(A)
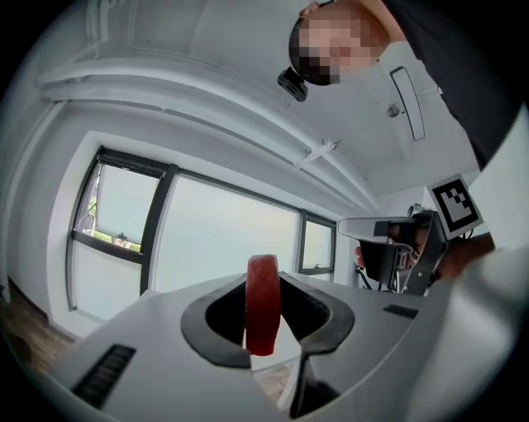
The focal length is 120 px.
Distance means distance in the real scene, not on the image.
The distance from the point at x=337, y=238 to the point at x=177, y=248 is 2.30 meters.
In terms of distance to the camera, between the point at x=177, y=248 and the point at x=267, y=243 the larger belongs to the point at x=267, y=243.
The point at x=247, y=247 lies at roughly 1.30 meters from the camera.
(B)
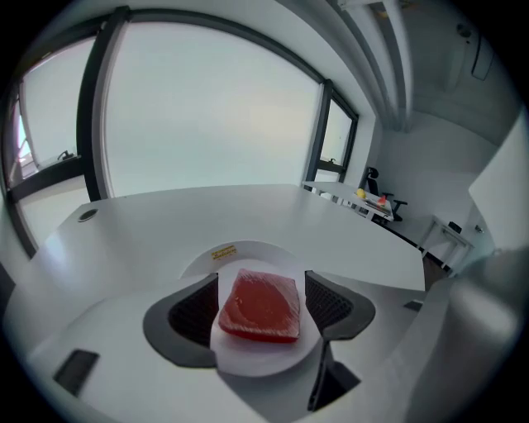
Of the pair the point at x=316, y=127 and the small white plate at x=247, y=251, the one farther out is the point at x=316, y=127.
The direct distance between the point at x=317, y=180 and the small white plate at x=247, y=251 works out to 1.47 meters.
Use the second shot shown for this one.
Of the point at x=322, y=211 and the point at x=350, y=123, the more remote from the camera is the point at x=350, y=123.
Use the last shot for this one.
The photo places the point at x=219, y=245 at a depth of 0.15 meters.
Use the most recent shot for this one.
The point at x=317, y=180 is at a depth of 1.41 meters.
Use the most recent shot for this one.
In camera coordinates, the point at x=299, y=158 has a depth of 1.11 meters.
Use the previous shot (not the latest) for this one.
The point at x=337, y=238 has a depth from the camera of 1.99 meters.
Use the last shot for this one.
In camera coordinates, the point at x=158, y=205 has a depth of 0.26 meters.
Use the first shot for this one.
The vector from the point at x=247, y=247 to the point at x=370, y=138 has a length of 2.72 meters.
